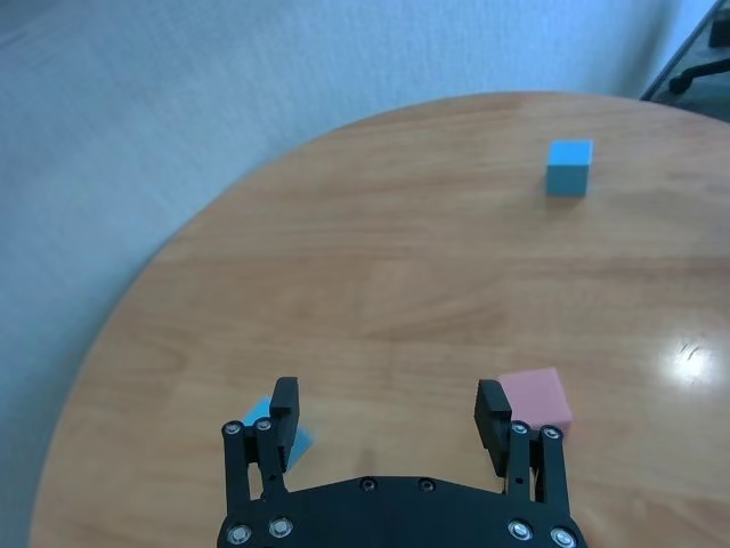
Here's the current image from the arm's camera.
**Let me check the distance from the pink block at pixel 536,394 to the light blue block at pixel 302,445. Report lengths in m.**
0.143

**What's the actual width across the light blue cube at pixel 568,162 (m)?**
0.029

**Length of the light blue cube at pixel 568,162 (longest side) (m)?**
0.042

